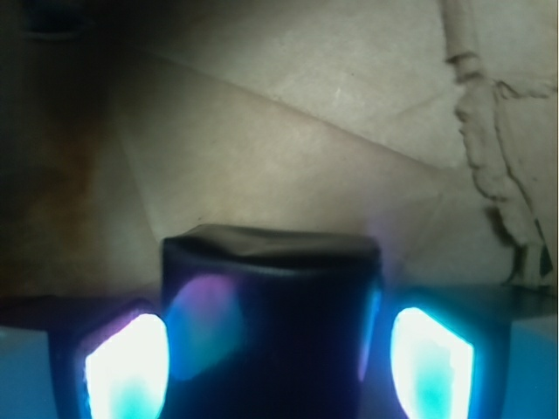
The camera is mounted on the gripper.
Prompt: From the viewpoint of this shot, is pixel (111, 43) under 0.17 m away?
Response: yes

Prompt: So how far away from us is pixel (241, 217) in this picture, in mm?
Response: 76 mm

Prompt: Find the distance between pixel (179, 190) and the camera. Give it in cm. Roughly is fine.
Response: 8 cm

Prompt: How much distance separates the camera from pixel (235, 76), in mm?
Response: 73 mm

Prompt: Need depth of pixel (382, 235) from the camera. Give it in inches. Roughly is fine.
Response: 3 in

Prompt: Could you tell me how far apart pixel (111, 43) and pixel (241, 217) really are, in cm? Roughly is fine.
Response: 7 cm

